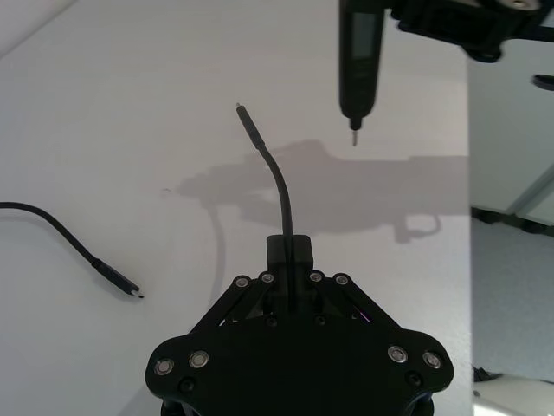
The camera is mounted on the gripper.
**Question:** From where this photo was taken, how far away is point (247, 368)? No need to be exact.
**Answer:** about 98 millimetres

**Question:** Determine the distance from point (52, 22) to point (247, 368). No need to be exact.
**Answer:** about 501 millimetres

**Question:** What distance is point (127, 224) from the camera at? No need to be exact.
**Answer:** about 243 millimetres

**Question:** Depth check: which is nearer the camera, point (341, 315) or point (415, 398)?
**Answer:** point (415, 398)

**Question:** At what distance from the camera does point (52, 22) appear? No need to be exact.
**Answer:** about 417 millimetres

